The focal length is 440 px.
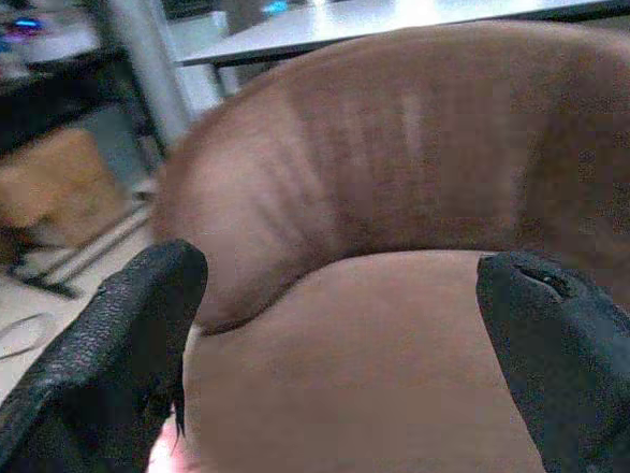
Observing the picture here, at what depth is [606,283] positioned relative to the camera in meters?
0.601

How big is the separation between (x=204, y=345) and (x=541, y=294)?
664 mm

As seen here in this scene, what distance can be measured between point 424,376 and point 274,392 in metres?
0.192

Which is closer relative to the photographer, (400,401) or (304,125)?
(400,401)

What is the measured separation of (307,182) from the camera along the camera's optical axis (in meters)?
0.738

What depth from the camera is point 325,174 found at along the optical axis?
0.741 metres

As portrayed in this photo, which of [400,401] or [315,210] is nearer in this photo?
[400,401]

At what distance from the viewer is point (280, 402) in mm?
554

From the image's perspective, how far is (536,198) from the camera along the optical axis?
2.182 feet

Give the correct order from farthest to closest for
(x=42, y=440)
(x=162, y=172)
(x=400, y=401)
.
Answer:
1. (x=162, y=172)
2. (x=400, y=401)
3. (x=42, y=440)

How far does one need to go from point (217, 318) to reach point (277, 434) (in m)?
0.223

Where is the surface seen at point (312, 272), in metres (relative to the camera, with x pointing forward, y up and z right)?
(0.779, -0.064, -0.004)

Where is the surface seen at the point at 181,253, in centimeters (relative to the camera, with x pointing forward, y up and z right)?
(9.5, -0.4, -2.9)

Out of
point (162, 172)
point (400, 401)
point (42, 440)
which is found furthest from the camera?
point (162, 172)

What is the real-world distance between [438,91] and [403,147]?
10.1 centimetres

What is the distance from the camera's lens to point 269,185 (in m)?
0.717

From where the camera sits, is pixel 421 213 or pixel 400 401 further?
pixel 421 213

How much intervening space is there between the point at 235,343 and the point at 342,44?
1.762 ft

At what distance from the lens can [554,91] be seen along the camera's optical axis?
0.621m

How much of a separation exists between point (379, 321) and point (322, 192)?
241mm

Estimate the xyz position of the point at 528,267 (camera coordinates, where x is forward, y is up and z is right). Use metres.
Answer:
(0.088, -0.006, 0.043)

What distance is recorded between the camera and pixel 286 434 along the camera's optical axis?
51.7 cm

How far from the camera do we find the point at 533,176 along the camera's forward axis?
657 mm
